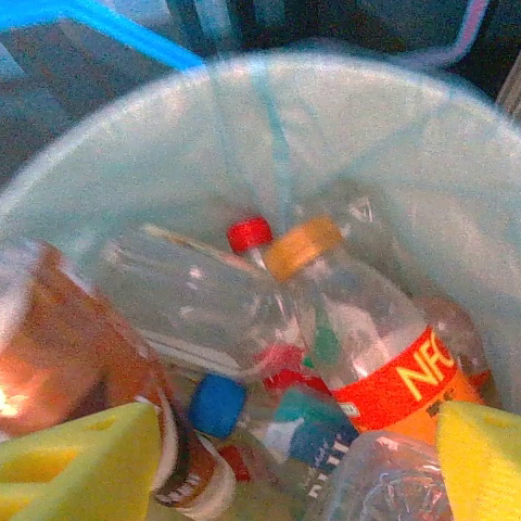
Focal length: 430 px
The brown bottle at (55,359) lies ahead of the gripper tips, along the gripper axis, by 4 centimeters.
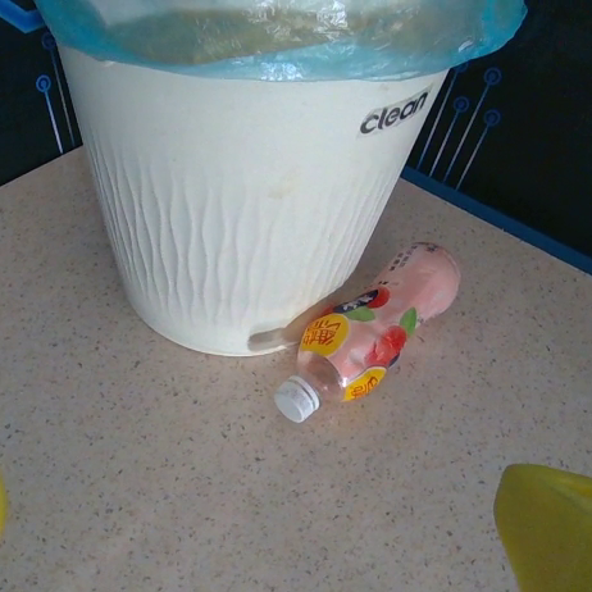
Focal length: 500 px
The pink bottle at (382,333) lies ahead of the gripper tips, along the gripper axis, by 26 centimeters.
